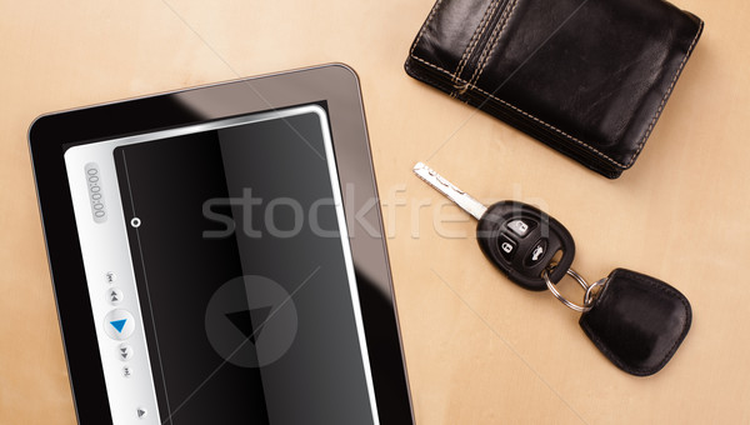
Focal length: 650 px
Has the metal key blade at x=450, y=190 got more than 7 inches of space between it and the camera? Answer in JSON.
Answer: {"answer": true}
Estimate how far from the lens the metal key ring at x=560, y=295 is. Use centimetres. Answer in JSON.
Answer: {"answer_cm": 28.4}
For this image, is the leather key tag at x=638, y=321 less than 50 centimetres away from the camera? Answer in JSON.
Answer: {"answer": true}
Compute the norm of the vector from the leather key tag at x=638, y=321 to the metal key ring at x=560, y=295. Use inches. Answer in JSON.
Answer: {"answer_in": 1.4}
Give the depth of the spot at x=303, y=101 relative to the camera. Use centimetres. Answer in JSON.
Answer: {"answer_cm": 28.3}
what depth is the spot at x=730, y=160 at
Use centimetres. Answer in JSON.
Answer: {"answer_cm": 28.8}
